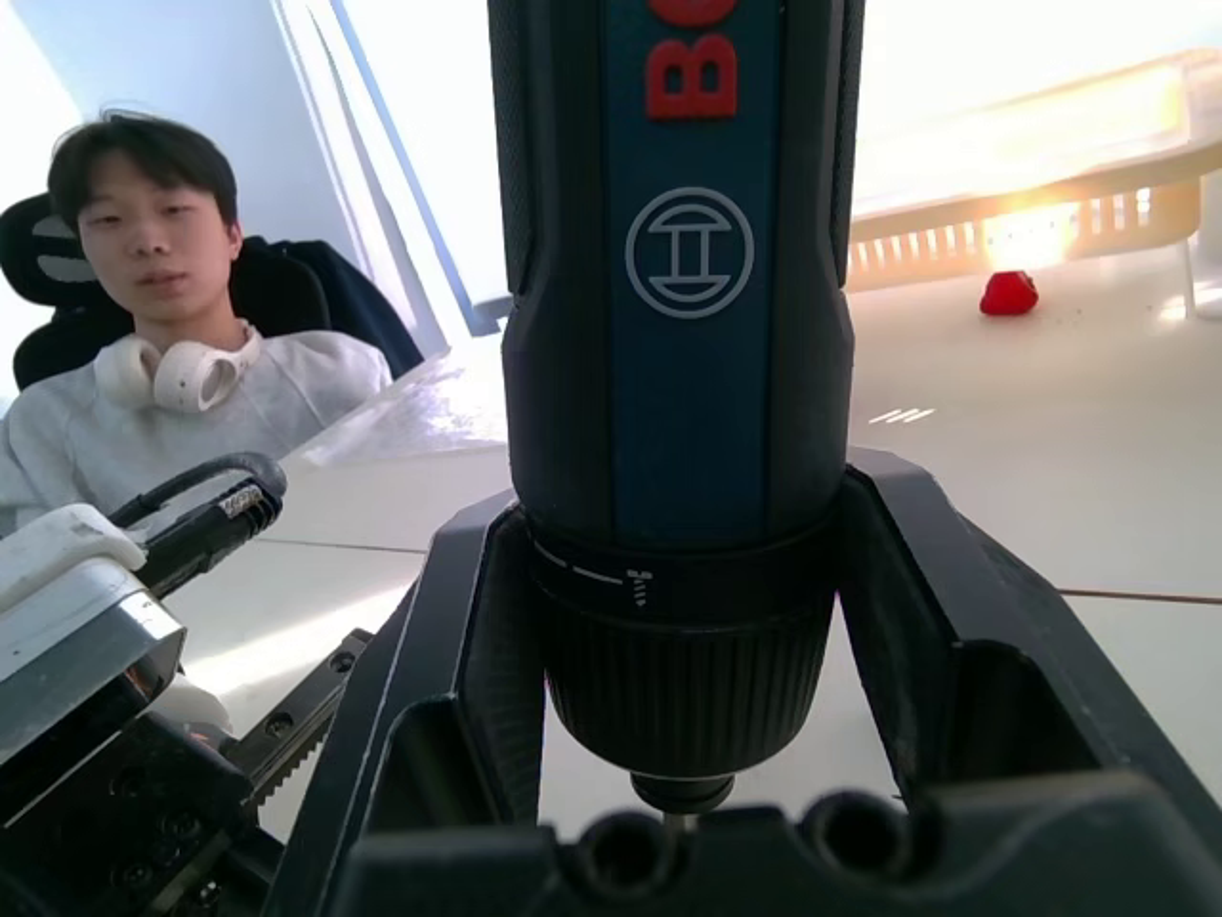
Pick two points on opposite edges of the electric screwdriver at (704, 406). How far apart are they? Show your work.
Real size ≈ 3.4 cm
Edges: (506, 406), (846, 406)
Apparent size = 846 - 506 = 340 px
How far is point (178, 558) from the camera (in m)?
0.128
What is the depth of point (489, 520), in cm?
8.0
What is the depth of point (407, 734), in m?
0.059
